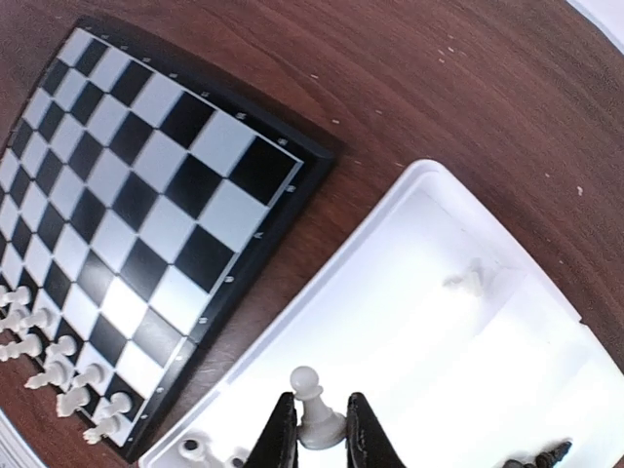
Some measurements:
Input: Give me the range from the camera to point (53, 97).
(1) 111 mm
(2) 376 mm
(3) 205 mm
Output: 3
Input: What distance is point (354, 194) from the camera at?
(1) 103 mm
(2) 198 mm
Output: 2
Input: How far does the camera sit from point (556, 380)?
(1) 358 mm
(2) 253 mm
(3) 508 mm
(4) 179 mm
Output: 4
